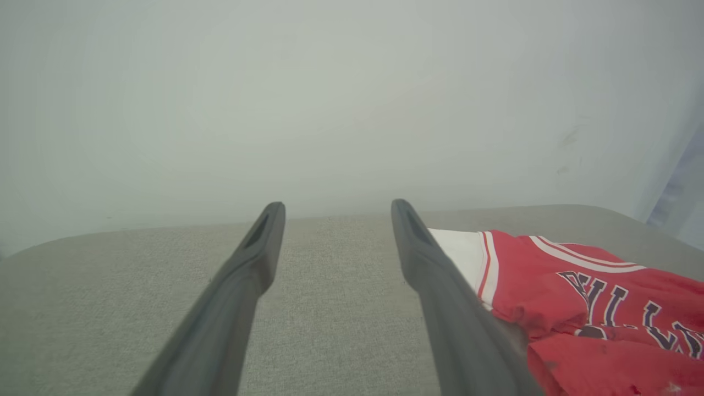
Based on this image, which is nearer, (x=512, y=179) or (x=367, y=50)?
(x=367, y=50)

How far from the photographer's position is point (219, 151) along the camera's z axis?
539 mm

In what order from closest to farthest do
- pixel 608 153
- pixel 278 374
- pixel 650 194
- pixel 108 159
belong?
pixel 278 374 < pixel 108 159 < pixel 608 153 < pixel 650 194

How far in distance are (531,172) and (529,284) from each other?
0.564m

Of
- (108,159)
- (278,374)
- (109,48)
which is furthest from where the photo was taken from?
(108,159)

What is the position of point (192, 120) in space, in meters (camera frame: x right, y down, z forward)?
(-0.302, -0.133, 0.507)

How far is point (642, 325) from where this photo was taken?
0.249m

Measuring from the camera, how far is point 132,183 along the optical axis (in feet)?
1.733

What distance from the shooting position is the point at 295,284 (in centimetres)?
29.6

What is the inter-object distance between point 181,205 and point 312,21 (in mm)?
453

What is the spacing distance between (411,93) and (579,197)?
645 mm

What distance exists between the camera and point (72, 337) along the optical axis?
223mm

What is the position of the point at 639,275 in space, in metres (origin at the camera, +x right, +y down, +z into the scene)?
(0.329, 0.097, 0.290)

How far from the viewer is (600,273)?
0.970 feet

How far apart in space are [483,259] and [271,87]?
462 millimetres

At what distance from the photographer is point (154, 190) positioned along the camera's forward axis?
1.775ft

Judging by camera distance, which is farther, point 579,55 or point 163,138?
point 579,55

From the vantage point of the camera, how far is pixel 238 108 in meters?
0.515

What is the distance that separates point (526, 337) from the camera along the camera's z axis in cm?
24.4

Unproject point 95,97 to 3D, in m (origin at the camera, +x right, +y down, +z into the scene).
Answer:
(-0.456, -0.166, 0.459)

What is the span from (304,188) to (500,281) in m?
0.423

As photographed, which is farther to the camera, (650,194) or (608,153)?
(650,194)

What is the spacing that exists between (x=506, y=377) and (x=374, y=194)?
0.597 metres
